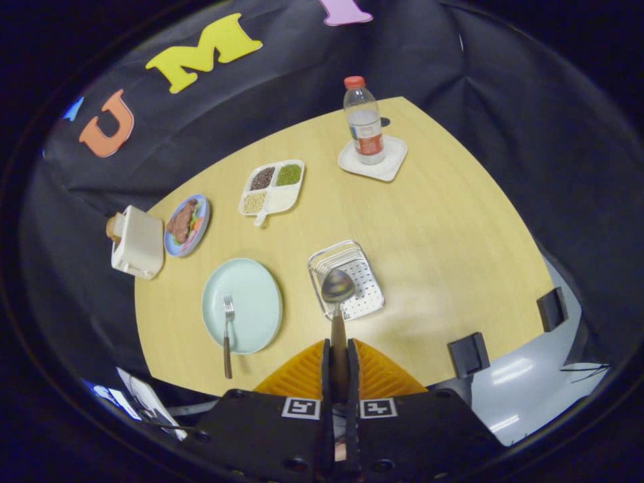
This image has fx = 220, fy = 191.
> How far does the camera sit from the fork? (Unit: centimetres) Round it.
About 37 cm
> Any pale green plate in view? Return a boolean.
True
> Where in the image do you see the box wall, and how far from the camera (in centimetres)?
Can't see any box wall
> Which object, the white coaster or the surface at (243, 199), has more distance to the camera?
The surface at (243, 199)
